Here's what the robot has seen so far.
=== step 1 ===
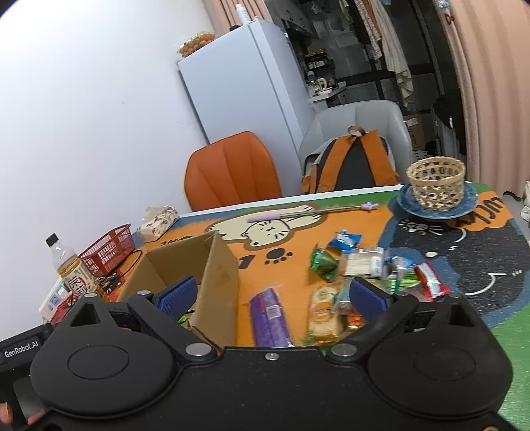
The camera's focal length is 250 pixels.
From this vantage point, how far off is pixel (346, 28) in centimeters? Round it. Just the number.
242
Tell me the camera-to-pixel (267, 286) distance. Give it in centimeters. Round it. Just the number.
39
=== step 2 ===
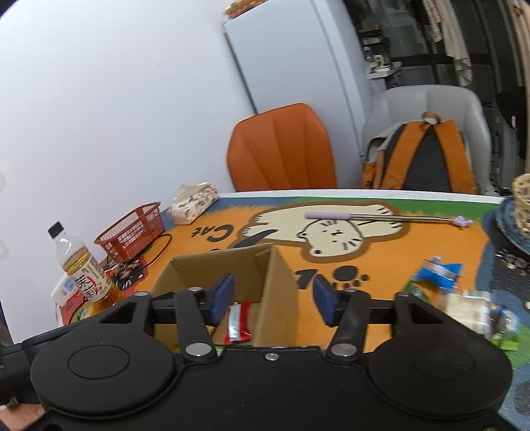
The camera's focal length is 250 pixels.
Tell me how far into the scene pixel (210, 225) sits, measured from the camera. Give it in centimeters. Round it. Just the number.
61
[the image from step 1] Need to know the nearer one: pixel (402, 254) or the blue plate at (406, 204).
pixel (402, 254)
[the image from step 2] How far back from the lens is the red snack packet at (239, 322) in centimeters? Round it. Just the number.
29
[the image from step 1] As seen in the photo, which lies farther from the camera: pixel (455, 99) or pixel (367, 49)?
pixel (367, 49)
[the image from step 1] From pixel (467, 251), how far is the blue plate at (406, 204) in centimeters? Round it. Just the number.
15
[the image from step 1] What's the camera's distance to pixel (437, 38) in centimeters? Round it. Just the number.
168
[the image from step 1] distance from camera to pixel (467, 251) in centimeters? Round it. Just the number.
29
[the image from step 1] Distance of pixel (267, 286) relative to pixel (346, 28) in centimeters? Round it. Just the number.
345
